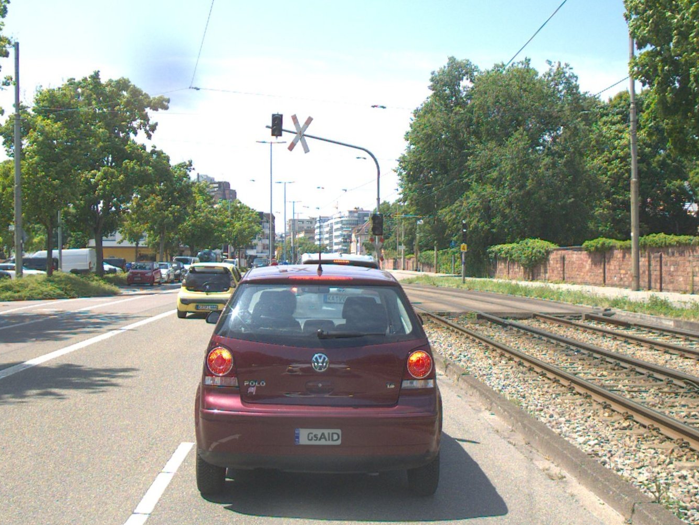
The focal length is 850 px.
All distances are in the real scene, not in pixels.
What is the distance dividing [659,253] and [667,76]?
34.6ft

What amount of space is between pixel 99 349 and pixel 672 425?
950 centimetres

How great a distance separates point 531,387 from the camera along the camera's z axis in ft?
35.1

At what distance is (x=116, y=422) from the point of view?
25.8 feet

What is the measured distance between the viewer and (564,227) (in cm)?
7682

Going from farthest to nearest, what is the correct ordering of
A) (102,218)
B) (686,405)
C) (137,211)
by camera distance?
(137,211)
(102,218)
(686,405)

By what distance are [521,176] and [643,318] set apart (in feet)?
153

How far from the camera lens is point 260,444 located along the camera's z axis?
5.12 metres

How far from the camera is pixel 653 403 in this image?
9.86m

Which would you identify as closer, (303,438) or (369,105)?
(303,438)

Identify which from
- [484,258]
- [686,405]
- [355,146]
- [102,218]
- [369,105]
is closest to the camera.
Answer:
[686,405]

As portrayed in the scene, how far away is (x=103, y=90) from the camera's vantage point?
49.6 metres

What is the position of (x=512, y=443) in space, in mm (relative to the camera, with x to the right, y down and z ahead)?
(1425, 1500, 7448)

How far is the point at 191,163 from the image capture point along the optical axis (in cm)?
7235

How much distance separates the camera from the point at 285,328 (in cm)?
558

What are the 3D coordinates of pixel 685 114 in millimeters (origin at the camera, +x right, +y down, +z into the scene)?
(10713, -4477, 27364)

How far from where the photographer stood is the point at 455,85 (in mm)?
75139

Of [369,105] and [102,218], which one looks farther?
[102,218]

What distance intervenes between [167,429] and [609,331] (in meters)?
13.1

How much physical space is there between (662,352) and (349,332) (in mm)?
10137

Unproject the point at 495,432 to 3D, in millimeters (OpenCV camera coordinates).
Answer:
(1349, 1504, 7916)

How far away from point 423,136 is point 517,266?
53.0ft

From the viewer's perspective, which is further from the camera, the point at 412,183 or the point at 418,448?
the point at 412,183
